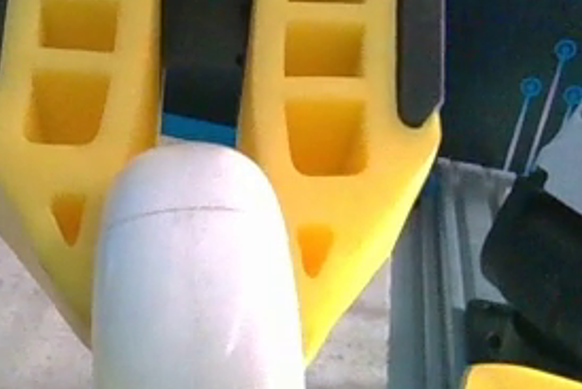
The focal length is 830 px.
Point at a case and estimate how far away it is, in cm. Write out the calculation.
Pixel: (194, 381)
Edges: (95, 384), (305, 366)
Size in pixels = √((305 − 95)² + (384 − 366)²) = 211 px
Real size ≈ 1.9 cm
Depth = focal length × real size ÷ size in pixels = 830 × 1.9 ÷ 211 = 7.5 cm
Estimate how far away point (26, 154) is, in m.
0.104
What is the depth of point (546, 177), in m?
0.413
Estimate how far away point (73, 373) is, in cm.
46.9
